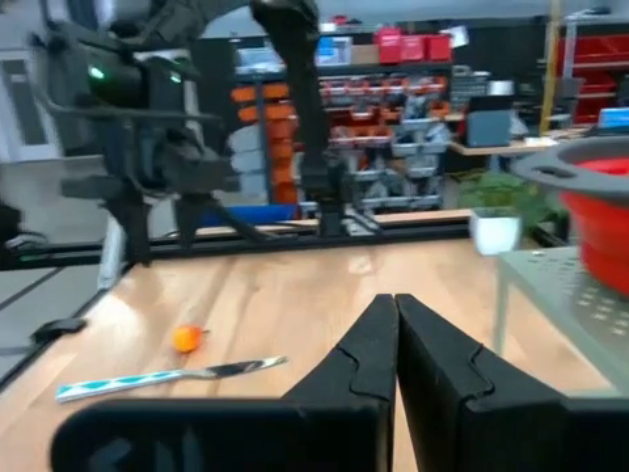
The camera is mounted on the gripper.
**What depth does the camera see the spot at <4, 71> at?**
Approximately 466.7 cm

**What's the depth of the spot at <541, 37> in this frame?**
Approximately 432.1 cm

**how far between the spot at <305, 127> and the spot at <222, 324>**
Approximately 34.4 cm

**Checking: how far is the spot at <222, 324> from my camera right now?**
Approximately 56.6 cm

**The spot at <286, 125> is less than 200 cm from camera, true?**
No

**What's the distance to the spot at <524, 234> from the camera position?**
Approximately 69.0 cm

